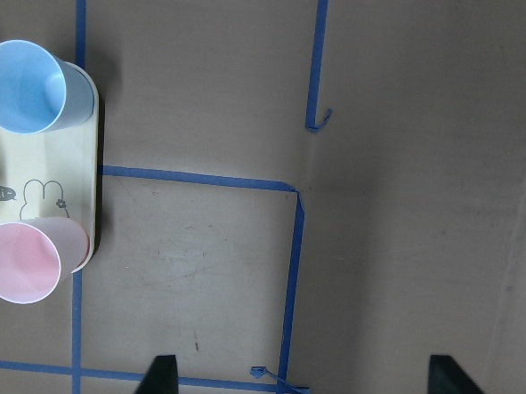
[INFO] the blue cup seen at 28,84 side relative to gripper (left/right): left
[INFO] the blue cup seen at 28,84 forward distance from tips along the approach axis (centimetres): 26
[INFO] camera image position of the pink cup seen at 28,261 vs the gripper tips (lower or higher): higher
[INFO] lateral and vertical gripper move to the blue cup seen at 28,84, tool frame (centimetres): left: 25 and up: 16
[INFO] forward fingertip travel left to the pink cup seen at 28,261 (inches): 10
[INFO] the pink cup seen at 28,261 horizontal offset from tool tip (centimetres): left: 27
